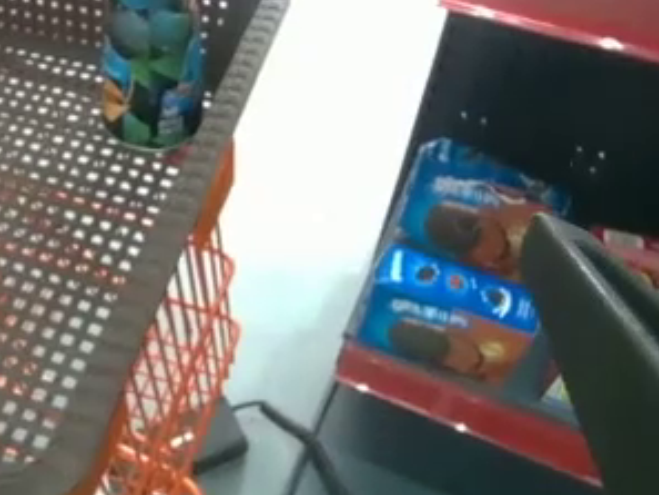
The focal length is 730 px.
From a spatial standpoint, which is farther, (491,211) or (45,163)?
(491,211)

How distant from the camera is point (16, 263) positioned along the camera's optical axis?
1.217 feet

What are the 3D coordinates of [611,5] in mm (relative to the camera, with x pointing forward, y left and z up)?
(386, -131, 115)

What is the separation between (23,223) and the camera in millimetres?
389

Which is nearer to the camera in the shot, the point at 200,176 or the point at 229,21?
the point at 200,176

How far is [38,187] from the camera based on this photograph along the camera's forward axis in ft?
1.33

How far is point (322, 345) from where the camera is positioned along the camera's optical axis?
107.8 cm

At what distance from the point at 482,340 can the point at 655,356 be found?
524 mm

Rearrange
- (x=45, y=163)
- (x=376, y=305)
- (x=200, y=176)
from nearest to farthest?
(x=200, y=176) → (x=45, y=163) → (x=376, y=305)

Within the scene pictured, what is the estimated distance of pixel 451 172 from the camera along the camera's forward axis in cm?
67.1

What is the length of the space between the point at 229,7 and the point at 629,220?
433 millimetres

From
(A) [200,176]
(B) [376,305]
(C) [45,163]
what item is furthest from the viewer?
(B) [376,305]

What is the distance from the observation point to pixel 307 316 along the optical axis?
1122 mm

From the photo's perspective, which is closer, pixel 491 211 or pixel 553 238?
pixel 553 238

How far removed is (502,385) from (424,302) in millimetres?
107

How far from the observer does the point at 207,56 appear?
447mm

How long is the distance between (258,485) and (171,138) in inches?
24.98

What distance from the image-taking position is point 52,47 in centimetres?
47.2

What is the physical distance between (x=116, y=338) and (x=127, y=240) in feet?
0.40

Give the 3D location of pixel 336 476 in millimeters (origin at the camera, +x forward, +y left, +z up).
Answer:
(884, -6, -275)

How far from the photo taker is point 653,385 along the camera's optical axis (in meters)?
0.10

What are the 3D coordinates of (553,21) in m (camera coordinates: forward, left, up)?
(0.391, -0.107, 0.111)

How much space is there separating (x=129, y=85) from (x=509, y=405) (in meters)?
0.42
